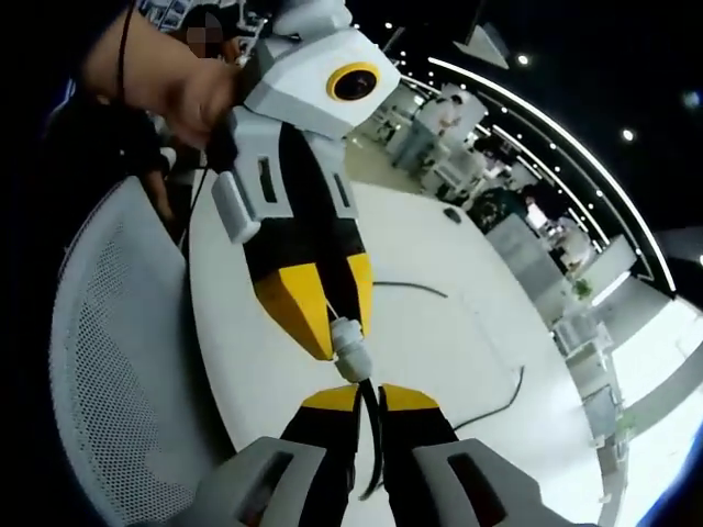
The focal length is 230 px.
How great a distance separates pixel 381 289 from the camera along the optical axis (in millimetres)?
446

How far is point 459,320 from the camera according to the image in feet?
1.676

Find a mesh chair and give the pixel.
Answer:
(110,328)

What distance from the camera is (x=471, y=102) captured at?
353.0 centimetres

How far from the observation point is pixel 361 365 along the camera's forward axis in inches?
4.28

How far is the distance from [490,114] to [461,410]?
618.9 centimetres

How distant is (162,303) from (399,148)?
4.035 metres

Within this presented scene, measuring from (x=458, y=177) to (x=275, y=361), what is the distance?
3098mm

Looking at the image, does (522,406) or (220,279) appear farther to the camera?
(522,406)

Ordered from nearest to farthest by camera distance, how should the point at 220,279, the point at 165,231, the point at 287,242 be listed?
1. the point at 287,242
2. the point at 165,231
3. the point at 220,279

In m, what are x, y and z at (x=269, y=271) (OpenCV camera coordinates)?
(-0.037, -0.001, 0.088)

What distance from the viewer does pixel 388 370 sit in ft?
1.105

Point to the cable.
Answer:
(375, 432)

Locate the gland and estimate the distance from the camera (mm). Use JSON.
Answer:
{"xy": [350, 351], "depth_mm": 108}

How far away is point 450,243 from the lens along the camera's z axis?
2.508 feet

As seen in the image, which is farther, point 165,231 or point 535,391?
point 535,391

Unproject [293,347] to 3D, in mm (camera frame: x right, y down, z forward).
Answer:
(-90, 99, 291)

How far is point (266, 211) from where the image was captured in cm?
8.6

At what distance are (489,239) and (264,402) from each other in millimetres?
1191

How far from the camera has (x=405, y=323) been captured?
42.0cm
